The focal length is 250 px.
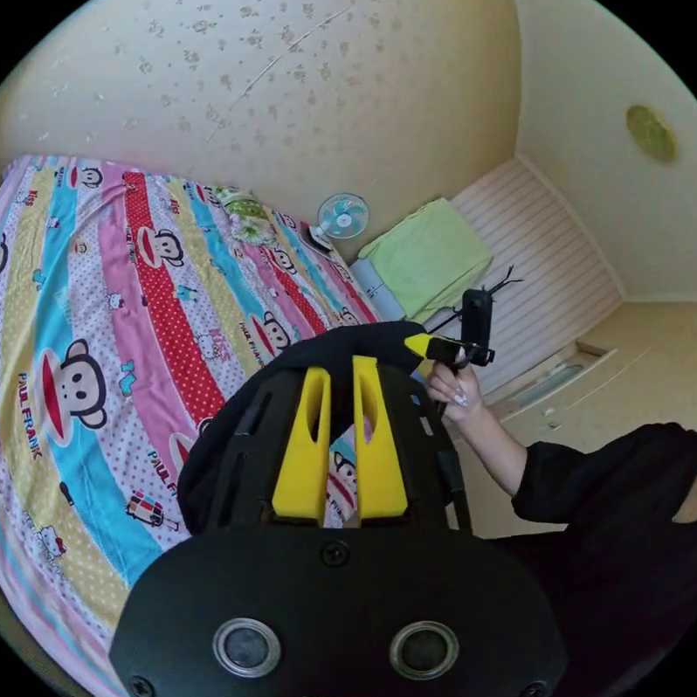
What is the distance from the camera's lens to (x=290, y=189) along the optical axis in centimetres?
133.6

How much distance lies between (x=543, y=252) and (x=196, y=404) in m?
3.04

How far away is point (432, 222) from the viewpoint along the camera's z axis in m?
2.18

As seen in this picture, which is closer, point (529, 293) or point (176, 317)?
point (176, 317)

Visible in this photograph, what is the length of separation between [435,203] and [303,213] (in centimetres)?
140.4

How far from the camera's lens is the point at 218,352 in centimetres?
61.1

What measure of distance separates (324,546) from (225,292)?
2.794ft

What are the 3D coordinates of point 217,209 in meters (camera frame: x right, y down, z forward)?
(-0.613, -0.664, 0.963)

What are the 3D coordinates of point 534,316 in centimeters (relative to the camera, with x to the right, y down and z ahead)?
(192.4, -35.5, 213.3)

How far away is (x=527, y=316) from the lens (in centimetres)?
216.8

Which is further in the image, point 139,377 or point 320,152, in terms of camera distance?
point 320,152

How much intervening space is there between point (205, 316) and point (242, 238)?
0.56m

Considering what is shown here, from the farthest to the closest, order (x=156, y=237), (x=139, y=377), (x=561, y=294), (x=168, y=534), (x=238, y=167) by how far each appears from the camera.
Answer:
(x=561, y=294) > (x=238, y=167) > (x=156, y=237) > (x=139, y=377) > (x=168, y=534)

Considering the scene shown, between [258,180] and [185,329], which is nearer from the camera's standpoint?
[185,329]

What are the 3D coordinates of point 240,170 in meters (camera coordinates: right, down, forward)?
(-0.561, -0.945, 1.037)

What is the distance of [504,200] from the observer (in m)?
2.09

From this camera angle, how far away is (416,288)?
7.505ft

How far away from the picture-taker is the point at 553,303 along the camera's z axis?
202.2 cm

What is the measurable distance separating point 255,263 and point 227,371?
1.891 ft

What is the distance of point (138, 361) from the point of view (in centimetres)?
42.6

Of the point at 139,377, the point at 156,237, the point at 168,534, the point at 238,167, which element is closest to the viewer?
the point at 168,534

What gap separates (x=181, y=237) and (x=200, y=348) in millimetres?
483

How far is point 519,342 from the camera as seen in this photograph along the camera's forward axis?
2.25 m
